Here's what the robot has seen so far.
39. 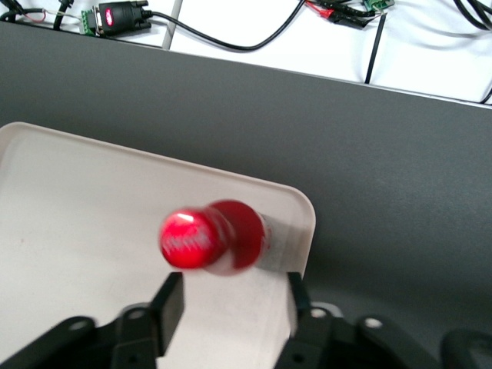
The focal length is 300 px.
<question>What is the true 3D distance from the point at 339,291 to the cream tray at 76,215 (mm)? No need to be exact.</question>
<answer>293 mm</answer>
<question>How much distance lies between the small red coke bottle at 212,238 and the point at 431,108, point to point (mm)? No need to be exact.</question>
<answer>293 mm</answer>
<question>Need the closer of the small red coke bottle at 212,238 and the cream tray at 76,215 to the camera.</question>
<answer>the small red coke bottle</answer>
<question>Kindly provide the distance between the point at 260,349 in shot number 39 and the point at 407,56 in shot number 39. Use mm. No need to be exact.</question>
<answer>353 mm</answer>
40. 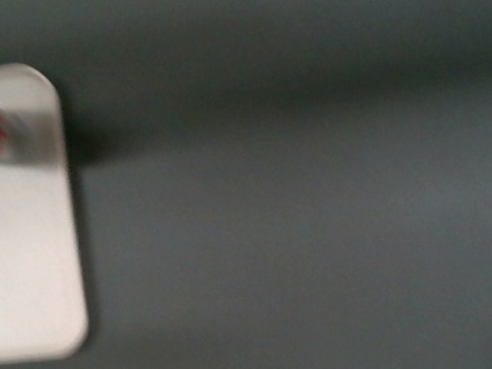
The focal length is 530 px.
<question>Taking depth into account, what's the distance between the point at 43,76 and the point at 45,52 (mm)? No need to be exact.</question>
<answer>23 mm</answer>
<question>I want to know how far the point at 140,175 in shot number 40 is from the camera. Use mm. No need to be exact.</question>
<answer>479 mm</answer>
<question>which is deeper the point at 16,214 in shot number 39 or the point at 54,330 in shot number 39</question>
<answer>the point at 16,214 in shot number 39</answer>
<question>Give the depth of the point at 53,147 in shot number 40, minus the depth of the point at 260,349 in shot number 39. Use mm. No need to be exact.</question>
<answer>195 mm</answer>
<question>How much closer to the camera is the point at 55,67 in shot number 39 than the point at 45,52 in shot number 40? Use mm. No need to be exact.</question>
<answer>137 mm</answer>
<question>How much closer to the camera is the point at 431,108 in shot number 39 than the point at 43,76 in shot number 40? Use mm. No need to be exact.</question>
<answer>177 mm</answer>
